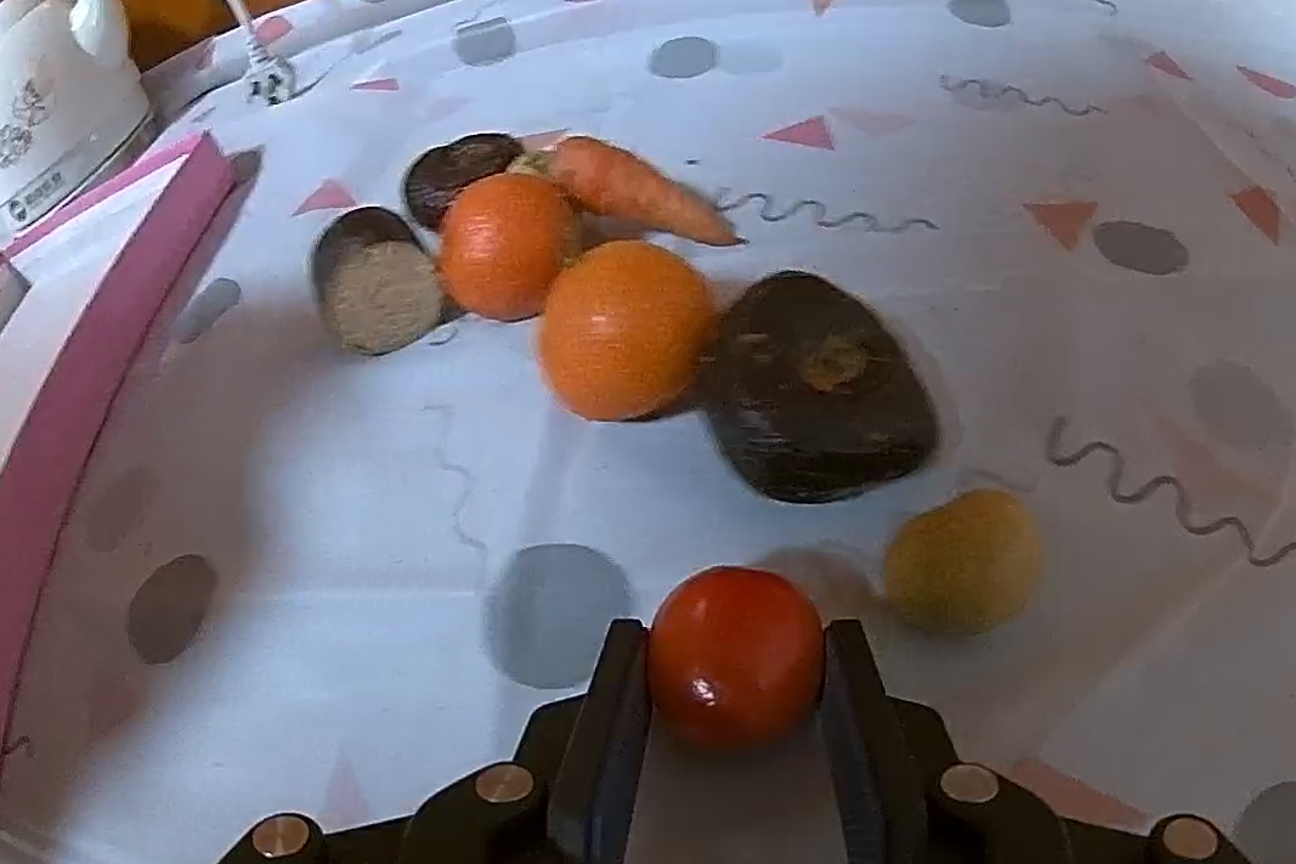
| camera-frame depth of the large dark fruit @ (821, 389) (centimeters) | 14.1 |
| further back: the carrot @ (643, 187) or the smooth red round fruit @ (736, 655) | carrot |
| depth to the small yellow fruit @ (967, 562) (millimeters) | 120 |
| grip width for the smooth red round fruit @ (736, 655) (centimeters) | 2.7 |
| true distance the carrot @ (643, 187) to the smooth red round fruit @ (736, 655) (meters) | 0.137 |
